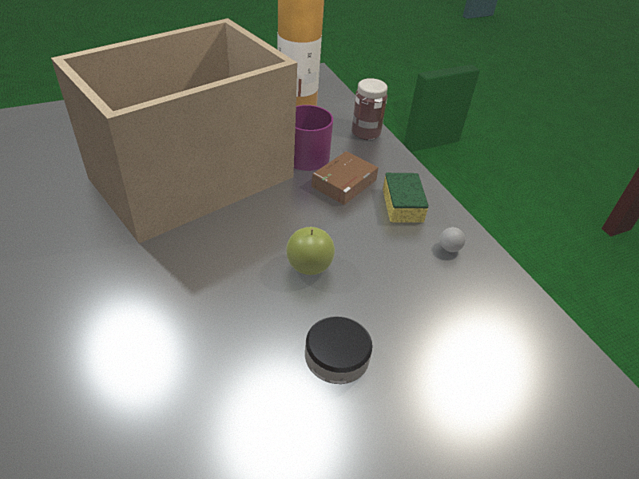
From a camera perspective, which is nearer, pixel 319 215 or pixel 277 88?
pixel 277 88

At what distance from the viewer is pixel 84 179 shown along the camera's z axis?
0.903m

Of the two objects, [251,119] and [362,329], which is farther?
[251,119]

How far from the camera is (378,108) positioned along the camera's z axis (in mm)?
998

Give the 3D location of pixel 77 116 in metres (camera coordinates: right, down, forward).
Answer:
(-0.361, -0.184, 0.770)

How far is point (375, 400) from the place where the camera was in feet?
2.077

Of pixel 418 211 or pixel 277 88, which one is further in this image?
pixel 418 211

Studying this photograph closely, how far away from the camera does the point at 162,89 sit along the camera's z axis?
34.75 inches

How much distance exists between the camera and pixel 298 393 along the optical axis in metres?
0.633

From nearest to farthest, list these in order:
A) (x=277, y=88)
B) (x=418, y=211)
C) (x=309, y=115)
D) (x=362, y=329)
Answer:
(x=362, y=329) → (x=277, y=88) → (x=418, y=211) → (x=309, y=115)

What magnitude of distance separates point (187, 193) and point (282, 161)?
184 mm

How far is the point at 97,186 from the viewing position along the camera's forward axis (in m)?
0.873

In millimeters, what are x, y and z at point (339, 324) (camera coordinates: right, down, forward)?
(26, 110, 669)

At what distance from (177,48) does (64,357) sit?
51.8 cm

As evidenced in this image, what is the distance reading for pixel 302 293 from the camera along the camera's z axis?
74.8 cm

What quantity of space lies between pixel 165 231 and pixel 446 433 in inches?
20.04

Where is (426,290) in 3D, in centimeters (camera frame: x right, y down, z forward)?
(16.0, 7.7, 76.7)

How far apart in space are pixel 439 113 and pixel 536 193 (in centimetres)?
53.3

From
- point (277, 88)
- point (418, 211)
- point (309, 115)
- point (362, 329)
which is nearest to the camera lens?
point (362, 329)

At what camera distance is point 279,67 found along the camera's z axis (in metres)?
0.778

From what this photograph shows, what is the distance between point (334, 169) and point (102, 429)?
1.802 feet

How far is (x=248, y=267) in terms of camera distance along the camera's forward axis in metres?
0.779

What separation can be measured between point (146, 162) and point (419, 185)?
448 millimetres
